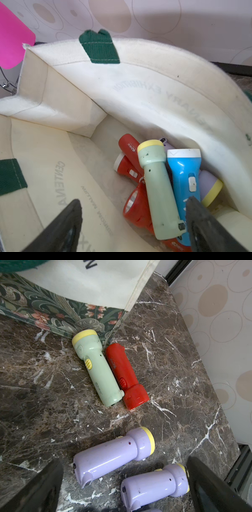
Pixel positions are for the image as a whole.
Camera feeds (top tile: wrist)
the cream tote bag @ (150,49) approach-axis distance ahead of gripper - 8.5 cm
vertical aim offset for the cream tote bag @ (150,49), gripper frame - Up: 8.8 cm
